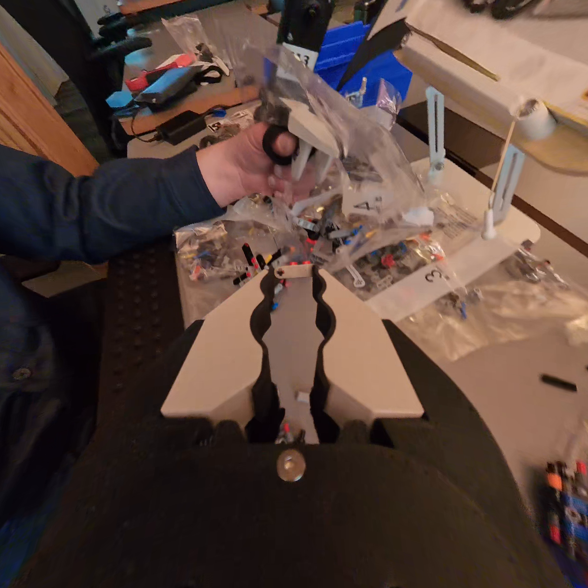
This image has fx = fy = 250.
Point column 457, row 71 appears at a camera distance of 22.4 centimetres.
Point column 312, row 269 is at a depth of 14.0 centimetres.
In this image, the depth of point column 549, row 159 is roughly 18.2 centimetres.
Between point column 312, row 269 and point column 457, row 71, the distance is 24.7 centimetres.
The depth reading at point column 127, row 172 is 33.3 centimetres.
